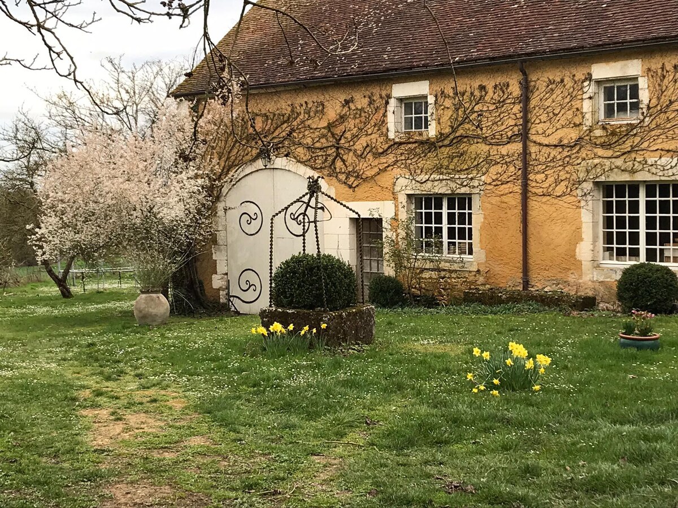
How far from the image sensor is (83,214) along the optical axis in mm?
16922

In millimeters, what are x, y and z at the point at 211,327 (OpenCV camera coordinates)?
(-2359, 1365, 13984)

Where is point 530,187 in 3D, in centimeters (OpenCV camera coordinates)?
(366, -128, 1440)

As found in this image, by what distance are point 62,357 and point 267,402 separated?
4.95 metres

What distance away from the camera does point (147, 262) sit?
50.4ft

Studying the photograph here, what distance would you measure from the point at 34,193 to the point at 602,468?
2068 centimetres

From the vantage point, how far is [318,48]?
17312 mm

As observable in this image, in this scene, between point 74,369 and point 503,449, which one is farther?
point 74,369

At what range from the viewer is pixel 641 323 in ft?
31.3

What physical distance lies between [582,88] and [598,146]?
109 cm

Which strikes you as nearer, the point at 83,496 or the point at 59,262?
the point at 83,496

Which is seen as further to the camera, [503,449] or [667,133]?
[667,133]

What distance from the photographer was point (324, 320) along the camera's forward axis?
9906mm

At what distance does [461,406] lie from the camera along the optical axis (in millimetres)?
6773

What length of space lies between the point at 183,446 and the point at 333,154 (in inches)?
447

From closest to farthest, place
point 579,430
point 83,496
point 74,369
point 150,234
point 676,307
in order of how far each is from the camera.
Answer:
1. point 83,496
2. point 579,430
3. point 74,369
4. point 676,307
5. point 150,234

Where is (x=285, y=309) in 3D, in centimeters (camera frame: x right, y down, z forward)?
(-74, 76, 1032)

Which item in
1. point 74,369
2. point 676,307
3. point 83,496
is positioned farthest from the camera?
point 676,307

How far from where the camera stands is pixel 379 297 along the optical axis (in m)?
15.7

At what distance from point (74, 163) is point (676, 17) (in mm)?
12747

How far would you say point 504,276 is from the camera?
14789mm

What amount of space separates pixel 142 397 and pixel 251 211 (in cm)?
1048

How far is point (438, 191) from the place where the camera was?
15406 mm
